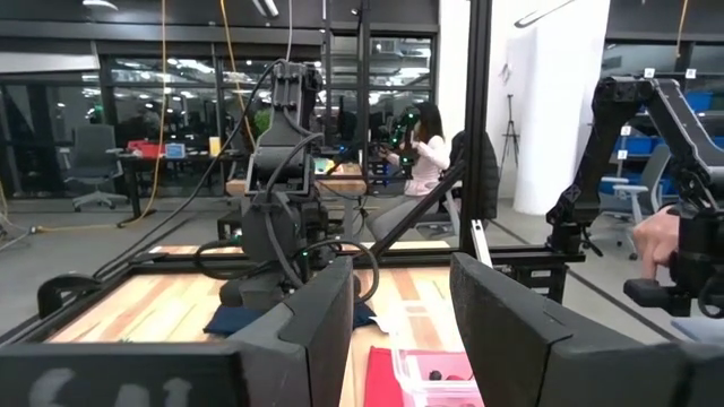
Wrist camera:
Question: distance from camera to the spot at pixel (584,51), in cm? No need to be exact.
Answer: I'd estimate 386 cm.

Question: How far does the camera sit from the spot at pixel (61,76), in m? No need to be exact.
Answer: That's 3.97 m.

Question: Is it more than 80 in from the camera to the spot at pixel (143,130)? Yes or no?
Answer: yes

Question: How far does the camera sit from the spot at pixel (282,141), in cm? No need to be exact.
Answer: 49 cm from the camera.

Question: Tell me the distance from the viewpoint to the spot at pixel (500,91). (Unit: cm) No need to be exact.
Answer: About 453 cm.

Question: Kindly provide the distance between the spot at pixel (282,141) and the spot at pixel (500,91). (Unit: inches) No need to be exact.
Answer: I get 182 in.

